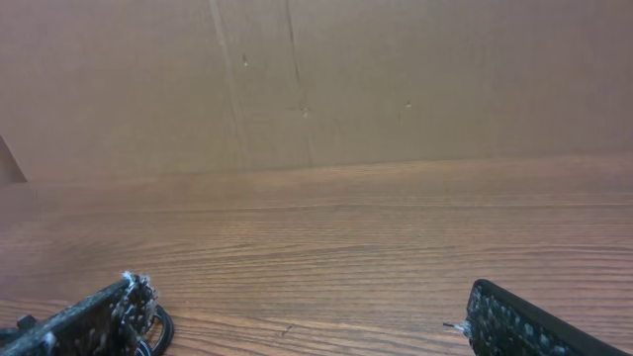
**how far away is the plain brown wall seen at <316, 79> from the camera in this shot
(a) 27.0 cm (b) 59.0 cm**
b

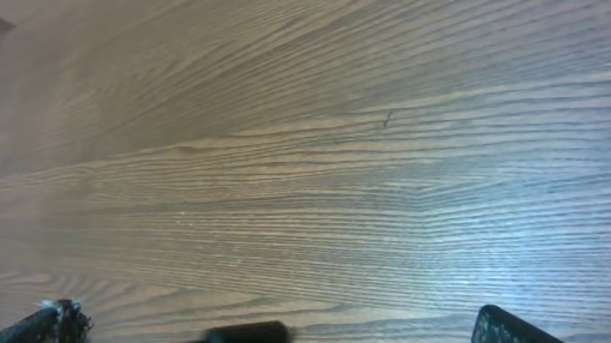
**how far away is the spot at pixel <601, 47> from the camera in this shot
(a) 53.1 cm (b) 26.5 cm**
b

